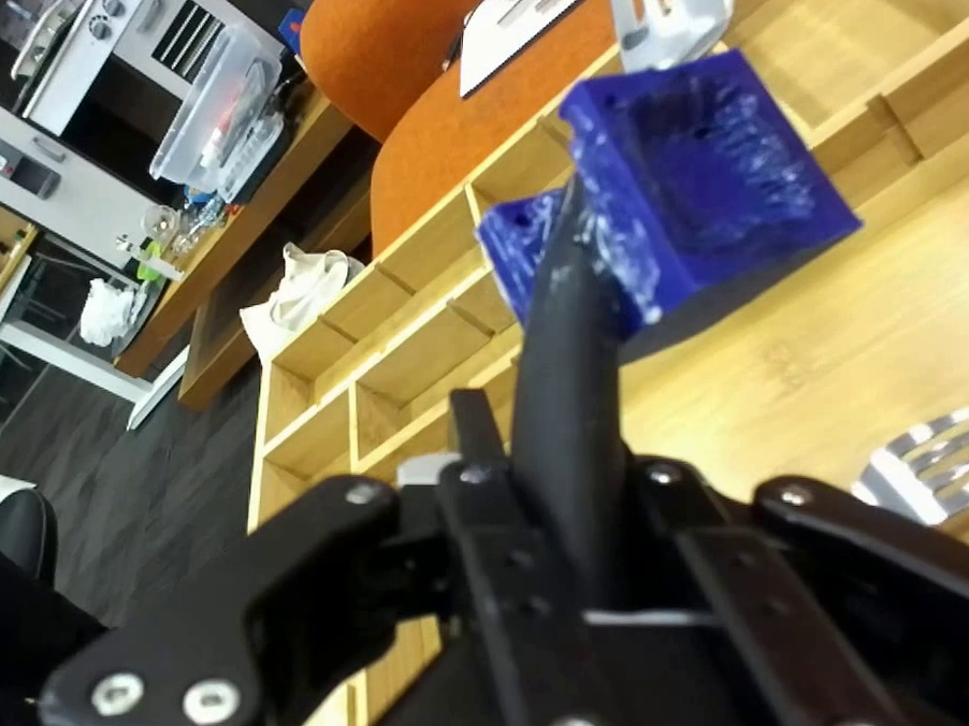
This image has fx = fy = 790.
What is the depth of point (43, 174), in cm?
195.7
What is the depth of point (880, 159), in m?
0.267
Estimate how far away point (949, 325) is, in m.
0.234
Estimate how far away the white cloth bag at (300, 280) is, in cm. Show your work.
Real size ≈ 31.0 cm
Edge pixels: (247, 334), (331, 250)
Apparent size = √((331 - 247)² + (334 - 250)²) = 119 px
Depth = focal length × real size / apparent size = 790 × 31.0 / 119 = 205.8 cm
